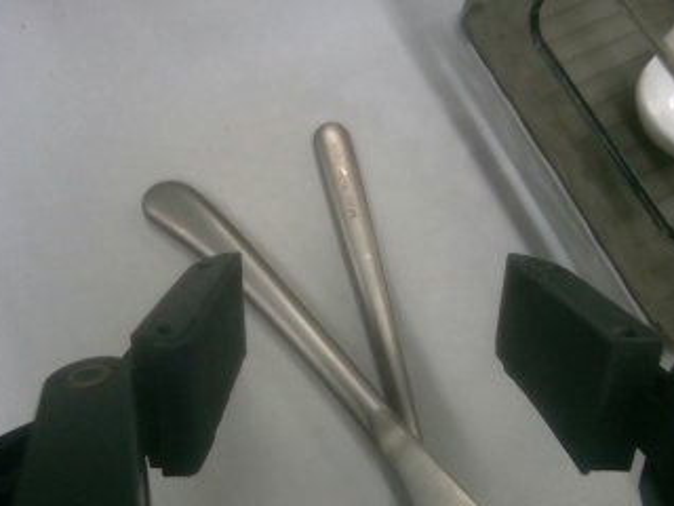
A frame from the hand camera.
From the lens, the spot at pixel (517, 239) is about 16.1 centimeters away.
The estimated depth of the spot at pixel (276, 321) from the camera is 14.9 centimeters.
The real-world distance between the spot at pixel (17, 268) and the spot at pixel (51, 68) is approximately 8.0 centimeters.
From the viewpoint of this photo, the spot at pixel (100, 361) is 6.7 centimeters away.
From the lens, the spot at pixel (57, 171) is about 16.5 centimeters away.
The camera sees the spot at pixel (521, 325) at a depth of 9.1 centimeters.
The distance between the lens and the spot at pixel (17, 268) is 15.6 centimeters.
The straight-line distance between the spot at pixel (57, 171) and the spot at pixel (517, 239) is 16.7 centimeters.
